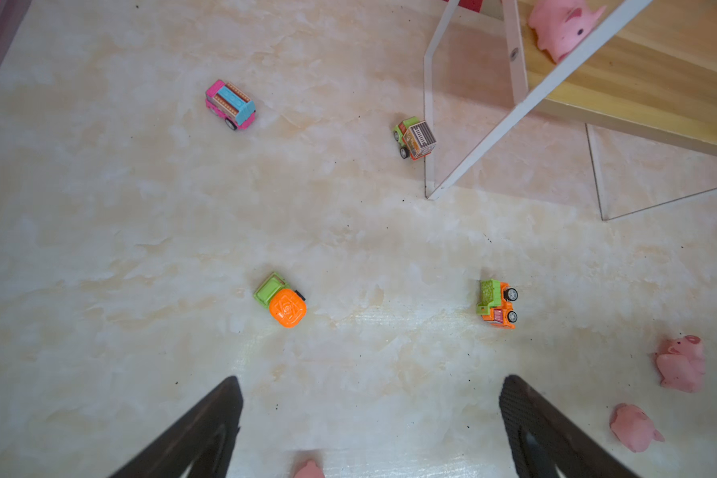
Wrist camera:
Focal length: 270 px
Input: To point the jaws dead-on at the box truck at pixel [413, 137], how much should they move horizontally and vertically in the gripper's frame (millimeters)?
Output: It's 50 mm right and 43 mm up.
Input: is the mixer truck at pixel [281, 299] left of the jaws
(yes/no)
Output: Yes
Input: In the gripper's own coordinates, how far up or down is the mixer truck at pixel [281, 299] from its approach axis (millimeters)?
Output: You'd move 60 mm down.
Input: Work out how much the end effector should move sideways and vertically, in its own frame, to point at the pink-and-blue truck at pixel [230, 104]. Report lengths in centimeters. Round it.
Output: You'd move 14 cm left and 8 cm up.
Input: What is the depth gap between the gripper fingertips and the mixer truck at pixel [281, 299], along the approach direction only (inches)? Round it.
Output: Approximately 5 in.
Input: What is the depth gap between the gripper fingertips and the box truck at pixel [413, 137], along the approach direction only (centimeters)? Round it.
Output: About 26 cm.
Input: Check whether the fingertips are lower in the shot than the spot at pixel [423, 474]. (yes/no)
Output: No.
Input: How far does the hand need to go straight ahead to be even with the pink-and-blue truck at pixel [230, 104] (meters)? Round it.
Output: 0.23 m from the fingertips.
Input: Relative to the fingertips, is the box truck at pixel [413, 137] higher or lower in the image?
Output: The box truck at pixel [413, 137] is higher in the image.
